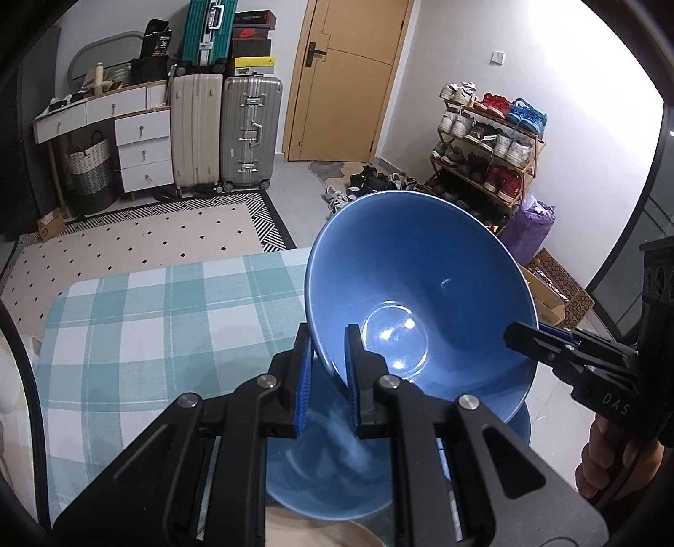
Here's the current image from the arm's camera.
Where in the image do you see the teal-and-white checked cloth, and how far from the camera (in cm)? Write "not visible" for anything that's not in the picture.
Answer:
x=147, y=328, 39.4 cm
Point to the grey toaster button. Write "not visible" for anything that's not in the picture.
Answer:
not visible
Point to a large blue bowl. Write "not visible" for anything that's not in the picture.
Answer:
x=421, y=286
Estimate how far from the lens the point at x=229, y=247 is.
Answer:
150.9 cm
